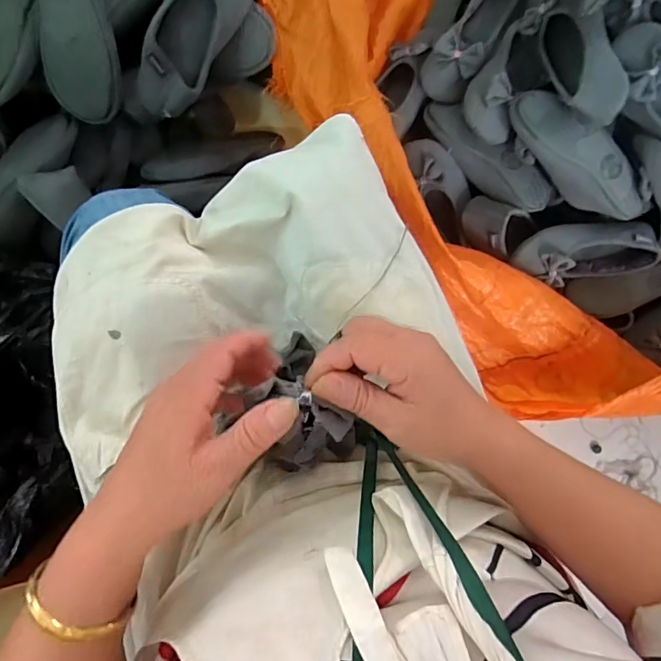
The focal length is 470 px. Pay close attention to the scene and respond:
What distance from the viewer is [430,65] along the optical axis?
0.732 metres

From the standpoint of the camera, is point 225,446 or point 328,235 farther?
point 328,235

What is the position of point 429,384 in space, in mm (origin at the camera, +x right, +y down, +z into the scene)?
(60, 32, 286)

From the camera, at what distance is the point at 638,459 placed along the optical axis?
2.951 feet

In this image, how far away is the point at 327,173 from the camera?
0.397m

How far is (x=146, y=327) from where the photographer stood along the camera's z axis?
14.28 inches

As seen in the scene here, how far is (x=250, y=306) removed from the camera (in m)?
0.423

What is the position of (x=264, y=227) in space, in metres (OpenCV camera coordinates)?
(-0.058, -0.090, 0.411)

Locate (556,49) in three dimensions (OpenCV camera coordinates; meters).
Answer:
(0.314, -0.390, 0.639)

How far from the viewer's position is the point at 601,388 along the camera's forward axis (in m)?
0.780

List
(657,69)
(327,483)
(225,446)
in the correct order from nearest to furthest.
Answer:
(225,446) < (327,483) < (657,69)

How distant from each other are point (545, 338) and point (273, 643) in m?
0.615

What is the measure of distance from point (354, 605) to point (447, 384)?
12.9cm

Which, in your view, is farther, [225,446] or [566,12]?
[566,12]

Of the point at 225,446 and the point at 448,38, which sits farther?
the point at 448,38

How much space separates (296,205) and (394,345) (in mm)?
171

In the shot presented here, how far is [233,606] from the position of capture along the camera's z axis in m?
0.270

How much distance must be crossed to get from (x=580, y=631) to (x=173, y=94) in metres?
0.683

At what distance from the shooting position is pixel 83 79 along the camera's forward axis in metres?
0.596

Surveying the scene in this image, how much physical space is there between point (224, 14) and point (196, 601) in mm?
642

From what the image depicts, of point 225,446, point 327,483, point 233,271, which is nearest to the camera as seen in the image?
point 225,446

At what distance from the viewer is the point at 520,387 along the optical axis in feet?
2.708

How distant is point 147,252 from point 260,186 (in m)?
0.110
